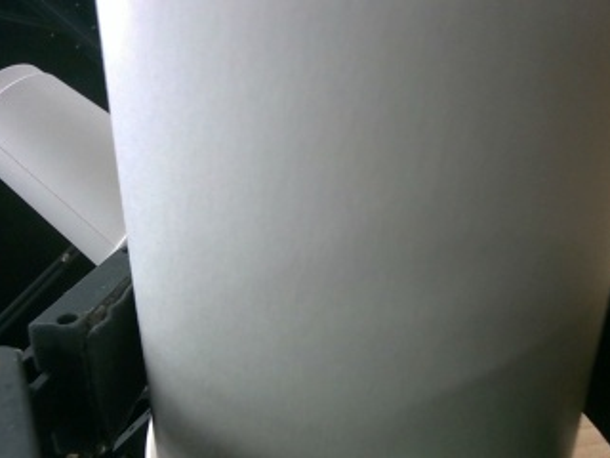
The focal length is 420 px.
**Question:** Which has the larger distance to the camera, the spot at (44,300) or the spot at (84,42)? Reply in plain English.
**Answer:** I think the spot at (84,42).

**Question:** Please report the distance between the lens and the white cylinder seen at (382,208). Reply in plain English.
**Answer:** The depth is 47 millimetres.

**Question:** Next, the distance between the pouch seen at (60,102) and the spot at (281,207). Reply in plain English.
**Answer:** I don't see any pouch in this image.

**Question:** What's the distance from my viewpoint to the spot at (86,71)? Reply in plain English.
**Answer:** Somewhere near 1617 millimetres.

